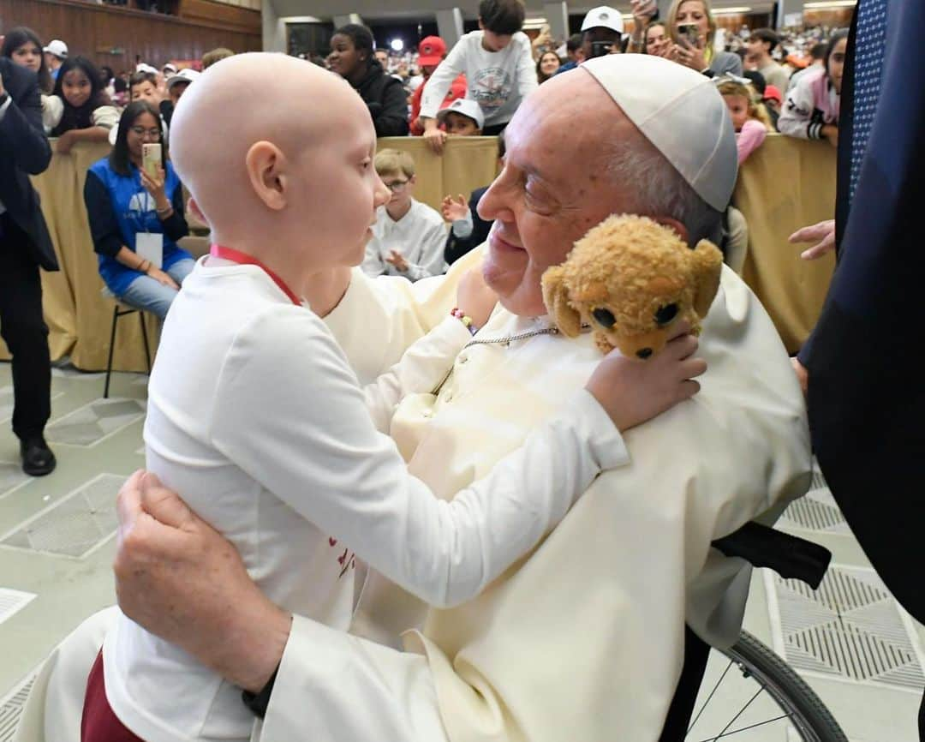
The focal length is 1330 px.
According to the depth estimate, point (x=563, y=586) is 1.48 m from the camera.
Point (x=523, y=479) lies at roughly 1.46 m from the camera.
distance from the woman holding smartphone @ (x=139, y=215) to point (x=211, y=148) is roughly 3.40 m
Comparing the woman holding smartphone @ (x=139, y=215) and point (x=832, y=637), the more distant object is the woman holding smartphone @ (x=139, y=215).
